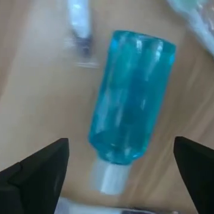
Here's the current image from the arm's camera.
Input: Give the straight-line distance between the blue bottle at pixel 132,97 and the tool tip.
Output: Roughly 2.7 cm.
